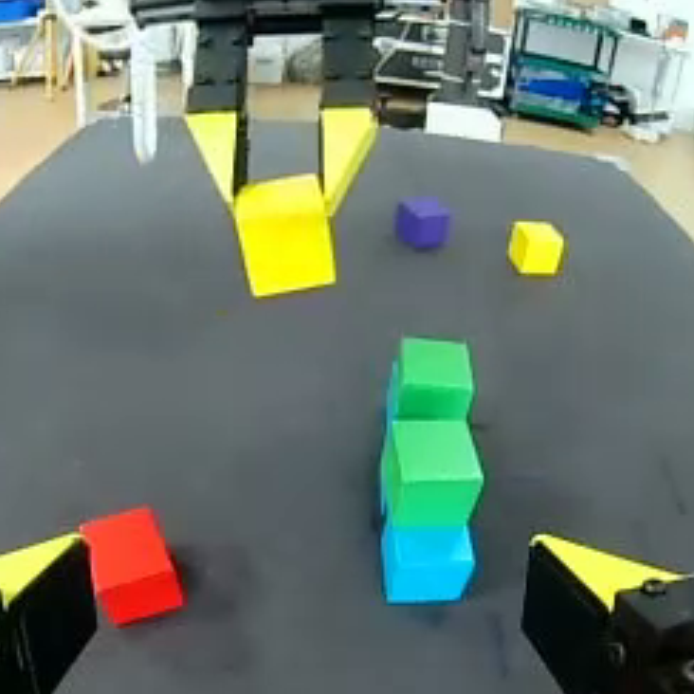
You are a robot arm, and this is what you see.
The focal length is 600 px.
Operator: If you packed items into a bag while scanning the picture left to right, would the red cube at (132, 570) go in after the blue cube at (430, 567)?
Robot: No
Operator: From the camera's view, does putting your hand on the left side of the purple cube at (422, 220) and pushing move the purple cube at (422, 220) toward the yellow cube at (285, 234)?
Robot: No
Operator: Would the yellow cube at (285, 234) lead if the yellow cube at (285, 234) and the purple cube at (422, 220) got reeled in toward the camera together?
Robot: Yes
Operator: Compared with the blue cube at (430, 567), does the purple cube at (422, 220) need the focus ring turned more toward minimum focus?
Robot: No
Operator: Suppose a pointer is wrongly resting on the purple cube at (422, 220) instead of the yellow cube at (285, 234). To fix it, should it slide left or right in the picture?
Robot: Left
